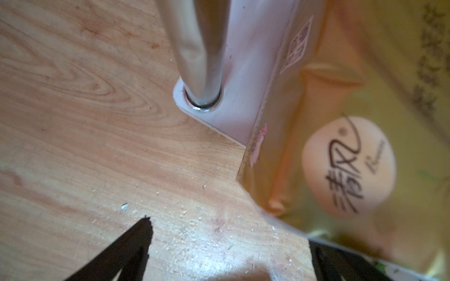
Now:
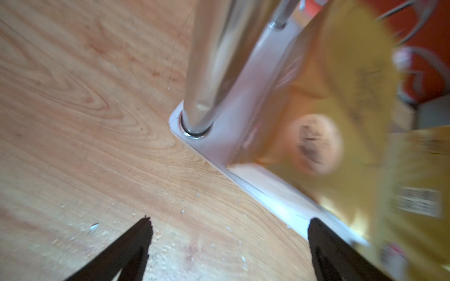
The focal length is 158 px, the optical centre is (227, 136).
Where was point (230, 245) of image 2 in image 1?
[258, 215]
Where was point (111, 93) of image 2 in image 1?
[115, 75]
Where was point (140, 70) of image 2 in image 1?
[138, 44]
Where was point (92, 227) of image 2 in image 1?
[123, 207]
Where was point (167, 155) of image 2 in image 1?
[180, 132]
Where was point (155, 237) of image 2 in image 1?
[181, 212]
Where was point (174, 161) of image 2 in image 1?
[188, 137]
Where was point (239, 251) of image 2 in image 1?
[268, 220]
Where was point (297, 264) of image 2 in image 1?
hidden
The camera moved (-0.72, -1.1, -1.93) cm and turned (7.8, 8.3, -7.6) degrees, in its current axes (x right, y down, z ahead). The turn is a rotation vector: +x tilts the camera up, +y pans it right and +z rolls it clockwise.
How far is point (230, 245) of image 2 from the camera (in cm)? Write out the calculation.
In image 1: (258, 215)
Lens distortion: small, but non-square pixels can throw off triangulation
Depth ≈ 19.5 cm
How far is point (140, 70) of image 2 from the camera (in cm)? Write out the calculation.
In image 1: (138, 44)
Lens distortion: small, but non-square pixels can throw off triangulation
Depth ≈ 20.0 cm
